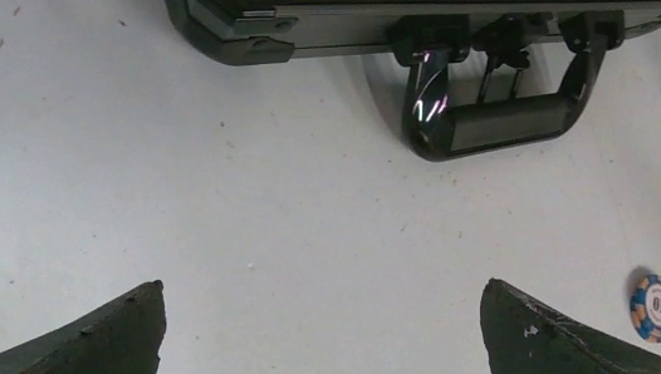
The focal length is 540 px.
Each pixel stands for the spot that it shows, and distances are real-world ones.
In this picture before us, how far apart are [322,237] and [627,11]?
0.734 ft

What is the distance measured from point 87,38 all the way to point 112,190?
0.063m

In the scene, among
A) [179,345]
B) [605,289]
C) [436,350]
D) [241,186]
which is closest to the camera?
[179,345]

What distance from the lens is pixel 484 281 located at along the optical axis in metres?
0.288

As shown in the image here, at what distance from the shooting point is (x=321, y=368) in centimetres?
23.4

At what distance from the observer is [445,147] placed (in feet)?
0.895

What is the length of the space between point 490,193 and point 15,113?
0.765ft

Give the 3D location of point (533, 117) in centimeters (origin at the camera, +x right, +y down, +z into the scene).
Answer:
(11.2, -3.8, 30.2)

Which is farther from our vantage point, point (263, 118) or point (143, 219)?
point (263, 118)

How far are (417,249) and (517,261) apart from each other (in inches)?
2.70

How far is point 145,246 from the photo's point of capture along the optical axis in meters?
0.213

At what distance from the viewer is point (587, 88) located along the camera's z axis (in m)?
0.316

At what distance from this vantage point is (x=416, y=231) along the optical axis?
275 millimetres

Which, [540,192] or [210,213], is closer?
[210,213]

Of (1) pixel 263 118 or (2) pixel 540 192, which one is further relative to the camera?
(2) pixel 540 192

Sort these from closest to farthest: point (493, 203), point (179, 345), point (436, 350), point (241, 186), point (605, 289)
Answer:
point (179, 345)
point (241, 186)
point (436, 350)
point (493, 203)
point (605, 289)

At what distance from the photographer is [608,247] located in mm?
341

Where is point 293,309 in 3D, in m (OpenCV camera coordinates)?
(-0.016, 0.054, 0.235)

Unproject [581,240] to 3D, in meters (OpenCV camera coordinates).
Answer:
(0.154, 0.033, 0.331)

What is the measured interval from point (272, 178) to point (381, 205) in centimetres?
5.8

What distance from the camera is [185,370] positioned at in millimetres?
208

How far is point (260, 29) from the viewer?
0.210m

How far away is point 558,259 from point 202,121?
219mm
